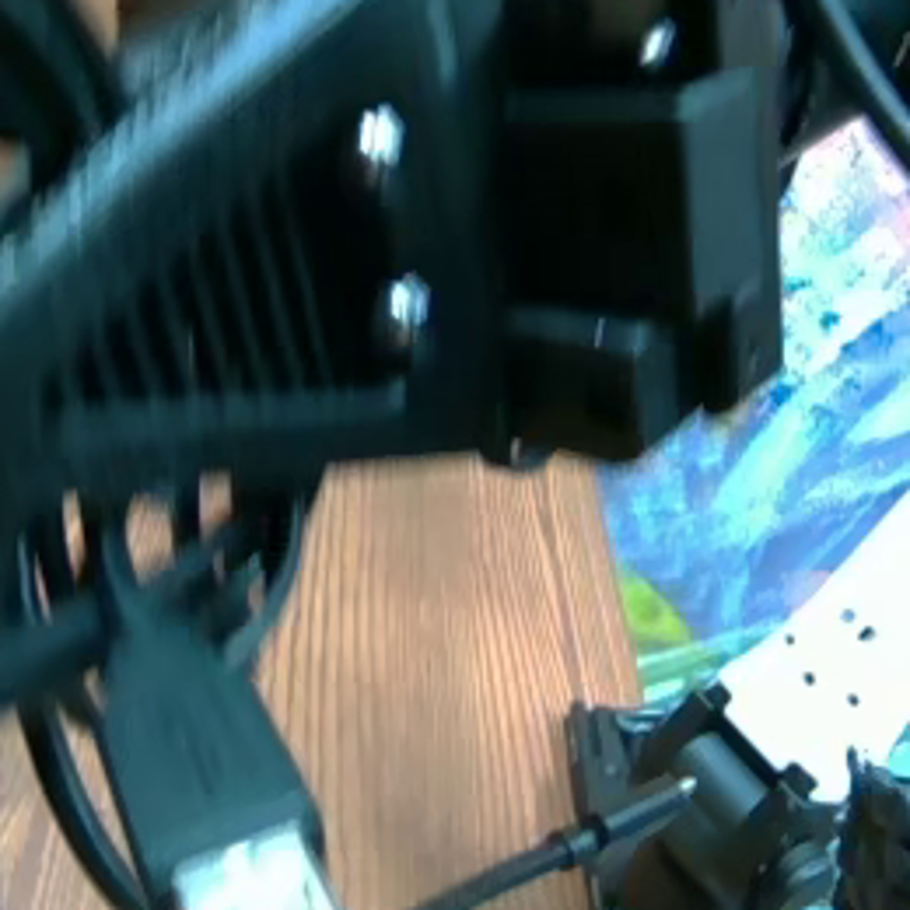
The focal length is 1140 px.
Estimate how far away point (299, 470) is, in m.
0.14
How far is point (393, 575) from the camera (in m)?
0.79
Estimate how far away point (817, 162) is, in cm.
94.4
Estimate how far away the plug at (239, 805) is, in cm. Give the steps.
Physical size ≈ 1.6 cm
Endpoints: (129, 853), (303, 778)
Size in pixels = √((303 − 129)² + (853 − 778)²) = 189 px
Distance = focal length × physical size ÷ size in pixels = 1140 × 1.6 ÷ 189 = 9.7 cm
